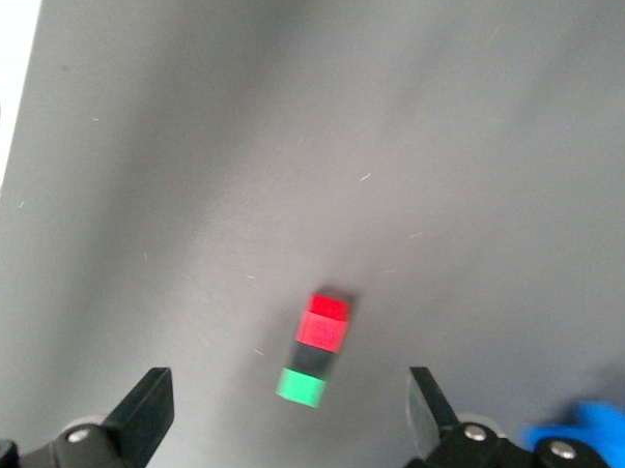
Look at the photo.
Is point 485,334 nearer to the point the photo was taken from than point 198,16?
No

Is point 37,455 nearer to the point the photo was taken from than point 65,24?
Yes

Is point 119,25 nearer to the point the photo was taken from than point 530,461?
No

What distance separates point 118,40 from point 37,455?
32.9 cm

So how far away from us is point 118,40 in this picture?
33.1 cm

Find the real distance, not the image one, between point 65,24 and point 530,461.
41.2 cm

